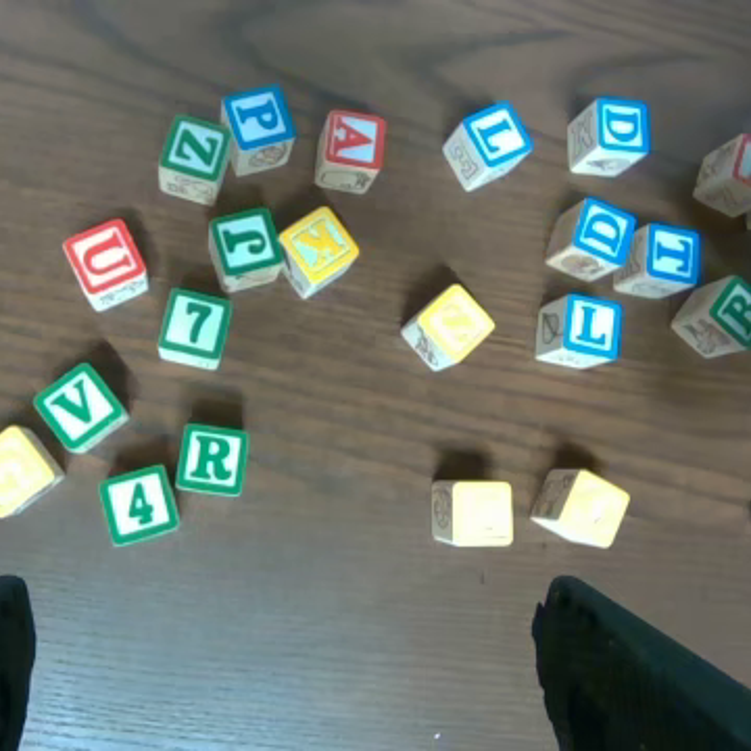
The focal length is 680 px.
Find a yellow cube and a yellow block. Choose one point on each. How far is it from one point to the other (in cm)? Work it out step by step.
Yellow cube: pixel (578, 510), depth ≈ 33.0 cm
Yellow block: pixel (453, 320), depth ≈ 33.6 cm
Difference across the image ≈ 11.1 cm
Depth difference = 33.6 - 33.0 = 0.6 cm
Total distance = sqrt(difference across the image^2 + depth difference^2) = sqrt(11.1^2 + 0.6^2) = 11.1 cm
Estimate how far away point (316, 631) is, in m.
0.336
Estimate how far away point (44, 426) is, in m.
0.331
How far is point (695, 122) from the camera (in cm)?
40.9
